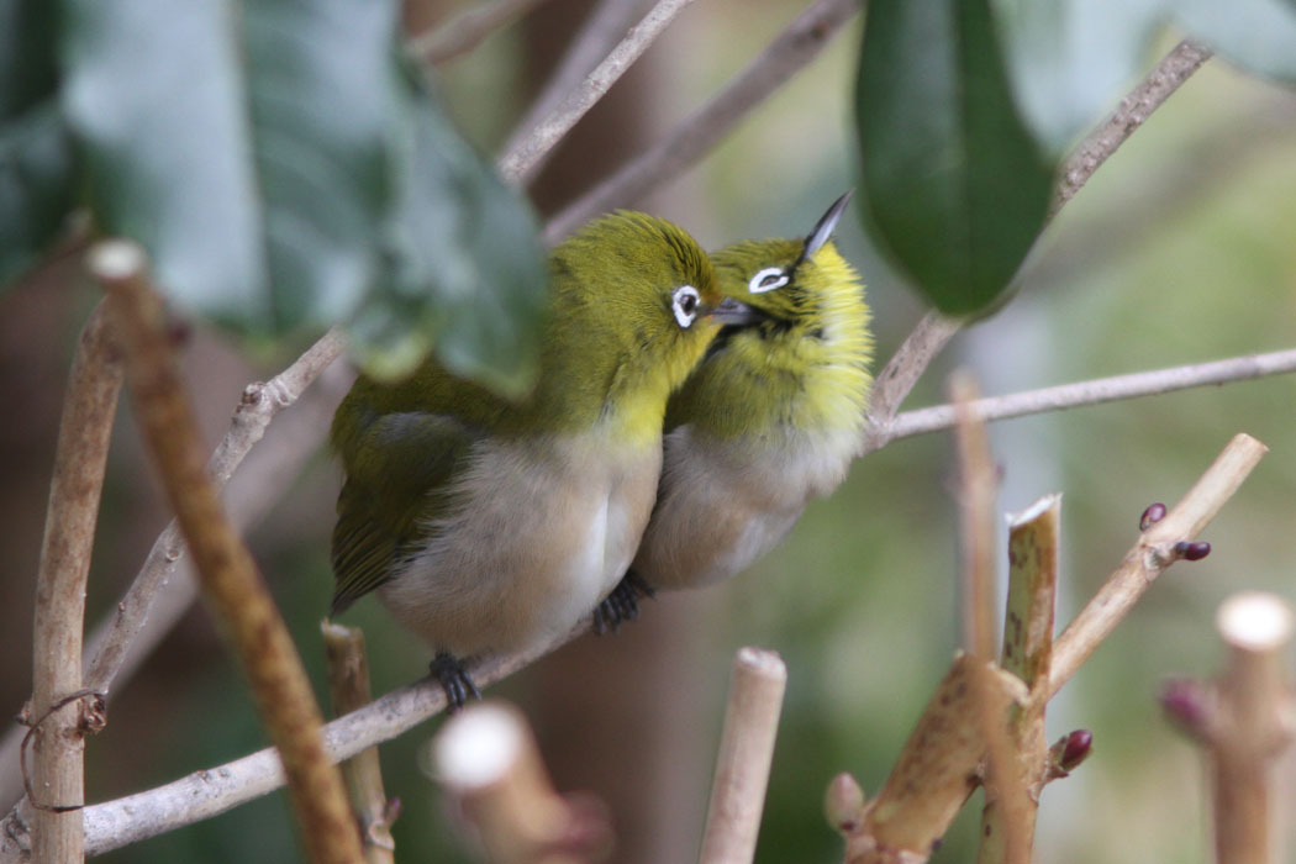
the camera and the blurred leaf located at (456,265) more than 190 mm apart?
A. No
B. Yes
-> B.
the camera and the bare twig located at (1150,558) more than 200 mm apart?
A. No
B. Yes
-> B.
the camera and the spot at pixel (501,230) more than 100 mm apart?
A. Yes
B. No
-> A.
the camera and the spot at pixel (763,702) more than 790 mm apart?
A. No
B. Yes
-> A.
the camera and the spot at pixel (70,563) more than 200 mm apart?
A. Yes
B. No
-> A.
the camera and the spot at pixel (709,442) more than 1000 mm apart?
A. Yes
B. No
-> B.
